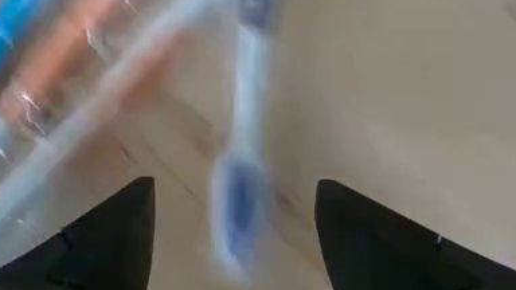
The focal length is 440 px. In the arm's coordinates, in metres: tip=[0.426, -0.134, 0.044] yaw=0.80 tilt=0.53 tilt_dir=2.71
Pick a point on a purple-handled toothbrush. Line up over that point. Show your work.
Purple-handled toothbrush: at (243, 116)
Spot straight below the gripper: (249, 205)
Error right in the picture ~ -0.002 m
Error up in the picture ~ 0.029 m
Picture right, in the arm's axes = (cos(yaw), sin(yaw)) = (cos(0.80), sin(0.80)) = (0.697, 0.717)
Picture up, in the arm's axes = (-sin(yaw), cos(yaw)) = (-0.717, 0.697)
Move = error right * picture right + error up * picture up = -0.002 * (0.697, 0.717) + 0.029 * (-0.717, 0.697) = (-0.022, 0.019) m
New position = tip + move = (0.426, -0.134) + (-0.022, 0.019) = (0.404, -0.115) m
Distance to move = sqrt((-0.022)**2 + 0.019**2) = 0.029 m
Already lined up (within 0.02 m)? 0.029 >= 0.02, so no
